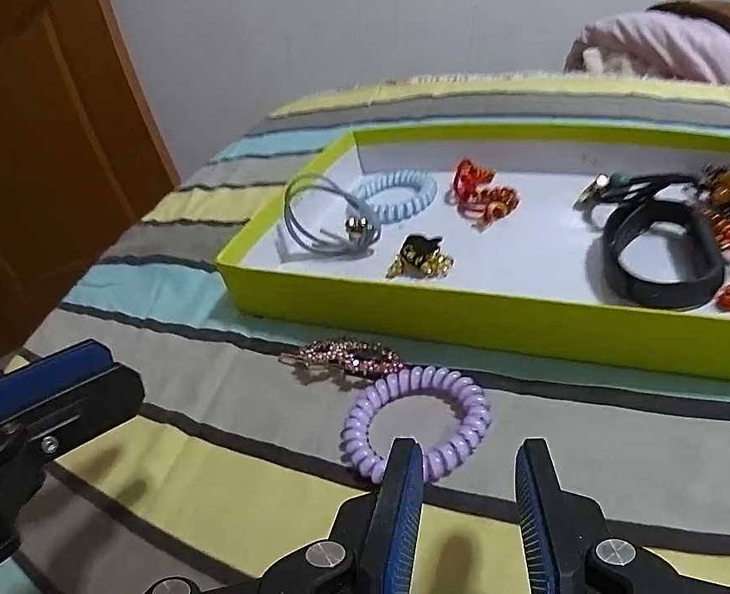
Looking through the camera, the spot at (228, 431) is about 21.2 cm away.
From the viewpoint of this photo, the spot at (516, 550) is 13.8 cm away.
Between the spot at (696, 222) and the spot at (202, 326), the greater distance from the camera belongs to the spot at (202, 326).
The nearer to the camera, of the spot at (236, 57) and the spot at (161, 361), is the spot at (161, 361).
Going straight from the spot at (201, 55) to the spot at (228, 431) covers 131.1 cm.
